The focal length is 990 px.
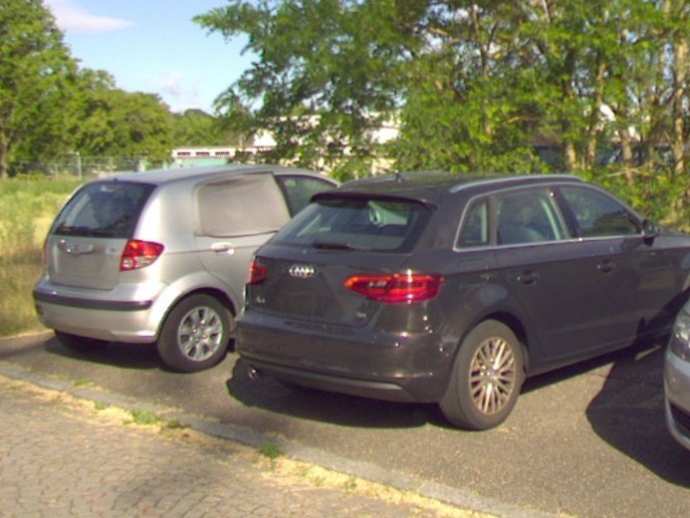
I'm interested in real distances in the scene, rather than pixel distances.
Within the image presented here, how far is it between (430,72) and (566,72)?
2760 millimetres

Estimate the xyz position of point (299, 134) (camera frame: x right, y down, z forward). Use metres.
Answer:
(-0.55, -1.51, 12.52)

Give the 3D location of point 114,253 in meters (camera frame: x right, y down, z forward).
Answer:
(-1.62, -0.06, 7.49)

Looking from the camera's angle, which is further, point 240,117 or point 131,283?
point 240,117

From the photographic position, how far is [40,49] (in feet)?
204

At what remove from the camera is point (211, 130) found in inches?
543

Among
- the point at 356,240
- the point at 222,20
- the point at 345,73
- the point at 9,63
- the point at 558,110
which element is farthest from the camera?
the point at 9,63

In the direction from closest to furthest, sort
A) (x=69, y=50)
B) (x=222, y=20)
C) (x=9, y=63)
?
1. (x=222, y=20)
2. (x=9, y=63)
3. (x=69, y=50)

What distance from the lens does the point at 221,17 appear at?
1045 centimetres

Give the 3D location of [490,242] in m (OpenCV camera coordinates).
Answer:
(0.86, -0.09, 5.87)

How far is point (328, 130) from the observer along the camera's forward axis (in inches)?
435

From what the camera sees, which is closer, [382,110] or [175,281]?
[175,281]

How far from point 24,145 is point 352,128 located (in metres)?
50.9

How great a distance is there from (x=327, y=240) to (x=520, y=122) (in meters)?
6.93

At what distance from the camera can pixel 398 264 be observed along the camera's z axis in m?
5.48

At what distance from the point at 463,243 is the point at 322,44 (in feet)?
19.4

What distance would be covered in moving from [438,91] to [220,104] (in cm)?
289

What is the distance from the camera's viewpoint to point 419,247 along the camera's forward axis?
18.6 ft

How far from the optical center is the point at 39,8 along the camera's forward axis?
61.6m

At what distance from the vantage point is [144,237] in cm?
744

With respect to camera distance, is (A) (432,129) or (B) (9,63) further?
(B) (9,63)

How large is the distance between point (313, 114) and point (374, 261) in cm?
743

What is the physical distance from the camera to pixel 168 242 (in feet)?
24.6
